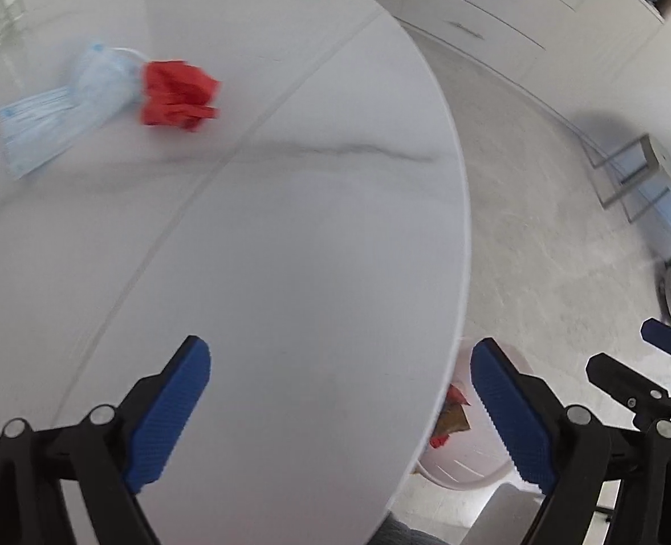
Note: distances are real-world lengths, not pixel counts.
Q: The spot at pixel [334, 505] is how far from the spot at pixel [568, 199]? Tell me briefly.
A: Around 1.72 metres.
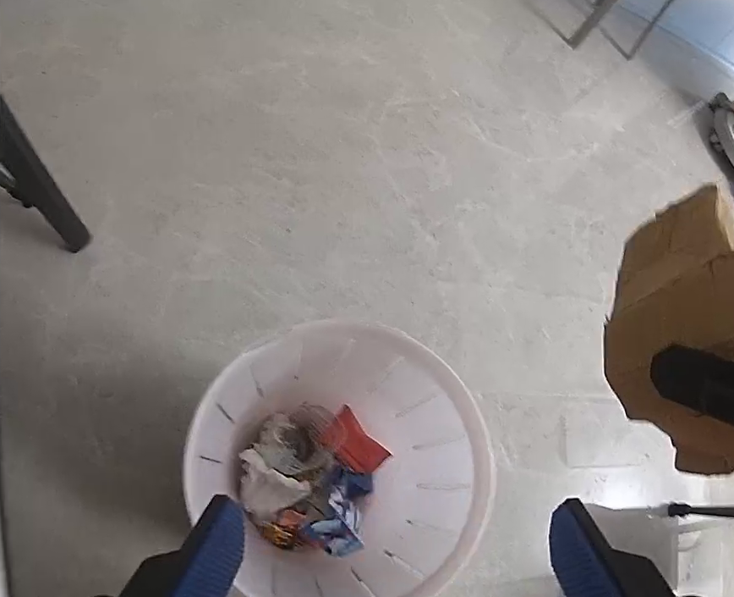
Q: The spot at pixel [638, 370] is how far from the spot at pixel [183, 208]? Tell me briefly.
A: Around 0.98 metres.
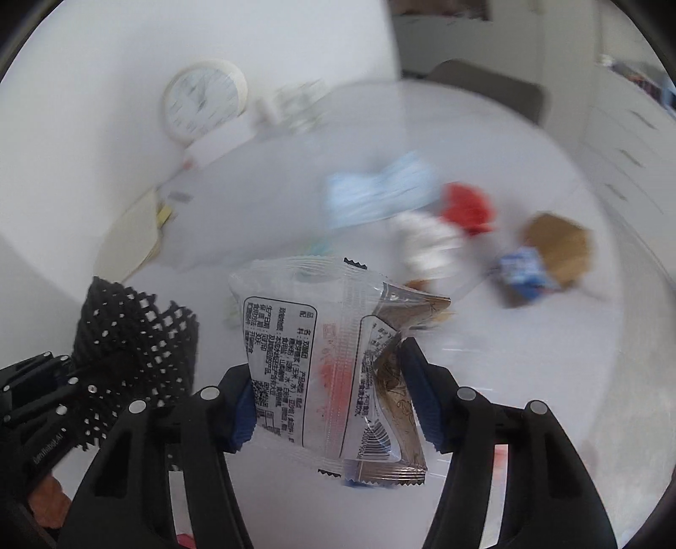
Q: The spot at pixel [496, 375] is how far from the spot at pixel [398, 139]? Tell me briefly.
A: Around 0.45 metres.
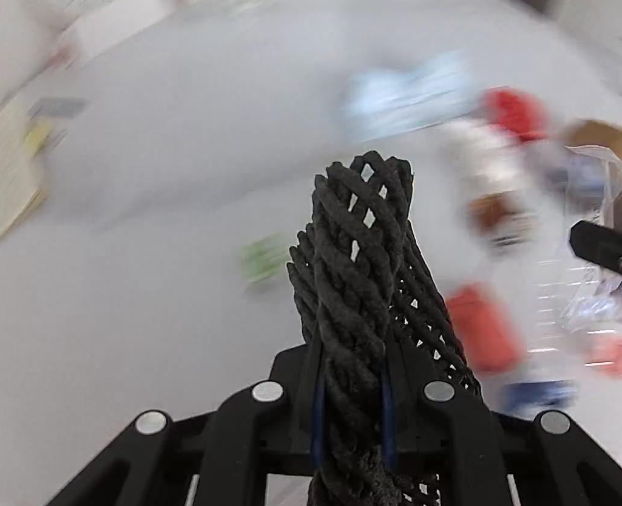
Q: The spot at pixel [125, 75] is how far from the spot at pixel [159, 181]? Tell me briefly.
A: Around 0.25 metres.
